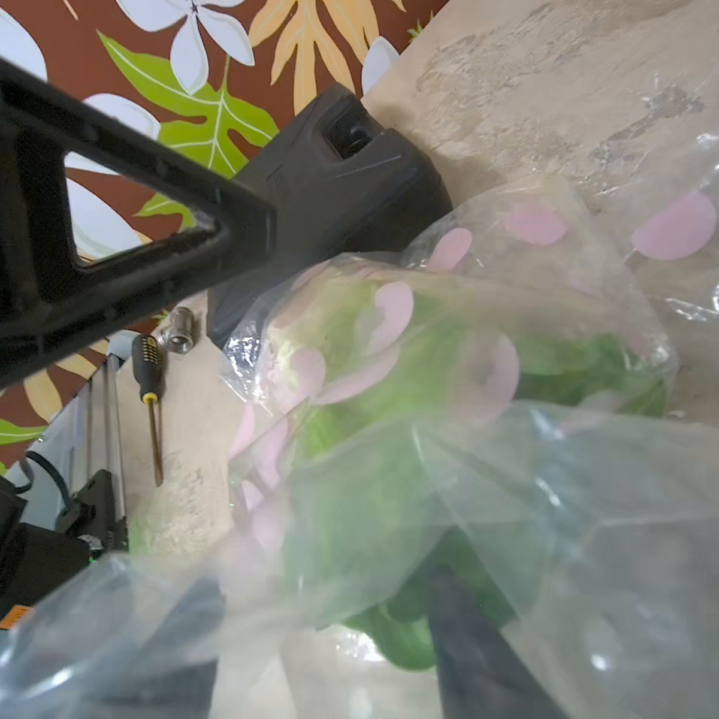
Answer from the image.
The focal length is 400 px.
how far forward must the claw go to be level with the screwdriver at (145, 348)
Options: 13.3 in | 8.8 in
13.3 in
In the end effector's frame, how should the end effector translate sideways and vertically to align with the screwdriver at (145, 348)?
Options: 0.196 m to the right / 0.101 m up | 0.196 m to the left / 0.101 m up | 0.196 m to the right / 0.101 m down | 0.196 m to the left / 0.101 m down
0.196 m to the left / 0.101 m down
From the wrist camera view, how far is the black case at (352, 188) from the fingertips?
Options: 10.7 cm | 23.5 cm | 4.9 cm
23.5 cm
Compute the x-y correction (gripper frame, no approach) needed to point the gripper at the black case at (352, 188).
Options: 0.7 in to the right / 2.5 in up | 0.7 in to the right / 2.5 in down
0.7 in to the right / 2.5 in up
